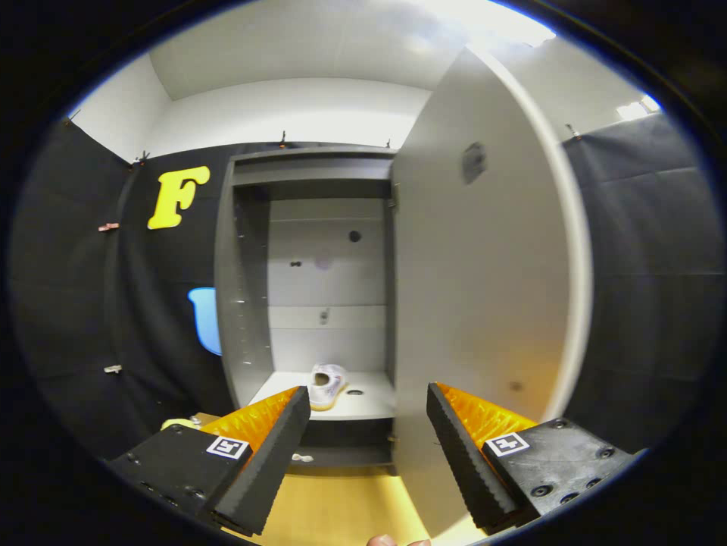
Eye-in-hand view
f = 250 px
> From where this photo was taken, how far away is pixel [317, 209]? No need to be exact. Tell me briefly.
Pixel [317, 209] lies at roughly 761 millimetres from the camera.
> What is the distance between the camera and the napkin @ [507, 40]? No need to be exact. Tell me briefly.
I can't see the napkin here.
